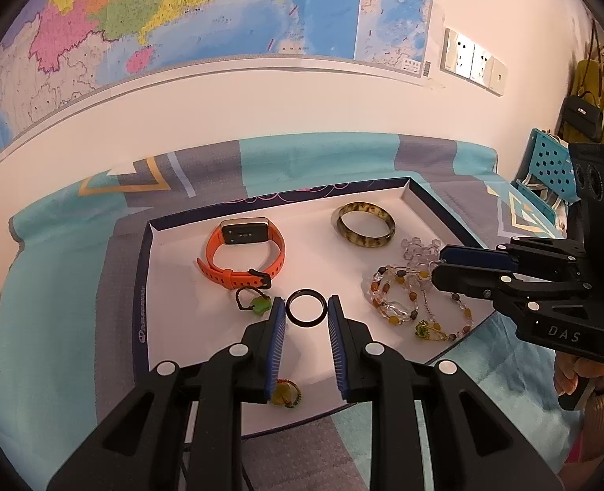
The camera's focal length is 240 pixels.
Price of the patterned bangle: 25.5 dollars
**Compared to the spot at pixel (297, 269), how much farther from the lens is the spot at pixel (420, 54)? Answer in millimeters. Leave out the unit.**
63

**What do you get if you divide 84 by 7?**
84 divided by 7 is 12.

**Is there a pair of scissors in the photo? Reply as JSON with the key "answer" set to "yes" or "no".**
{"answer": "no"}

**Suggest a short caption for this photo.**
Robot gripper holding a black ring

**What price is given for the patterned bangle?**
The patterned bangle is priced at 25.5 dollars.

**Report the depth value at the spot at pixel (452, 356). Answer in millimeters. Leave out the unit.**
150

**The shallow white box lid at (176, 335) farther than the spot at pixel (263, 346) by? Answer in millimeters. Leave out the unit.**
66

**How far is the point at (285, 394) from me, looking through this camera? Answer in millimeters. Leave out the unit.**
125

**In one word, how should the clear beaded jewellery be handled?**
Gently

